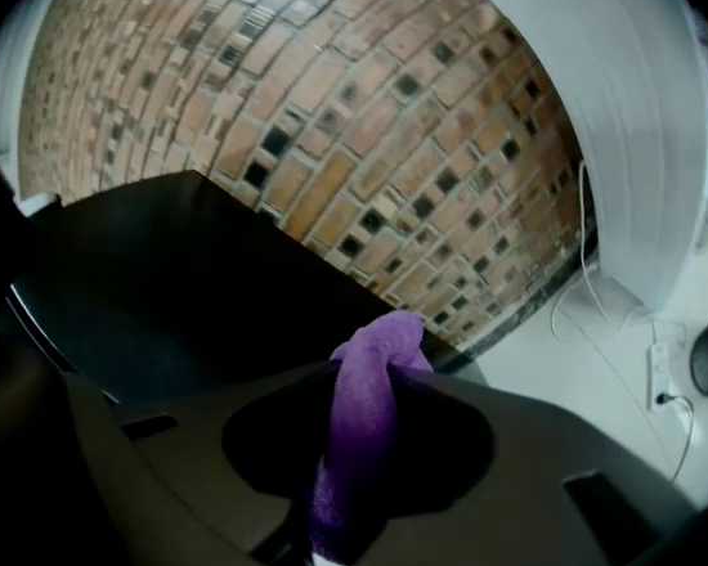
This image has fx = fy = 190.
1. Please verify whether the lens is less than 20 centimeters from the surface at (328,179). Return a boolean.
false
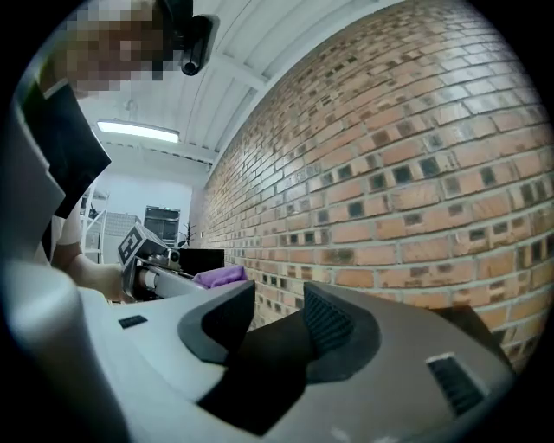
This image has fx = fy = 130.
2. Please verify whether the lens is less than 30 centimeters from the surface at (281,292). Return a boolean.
false
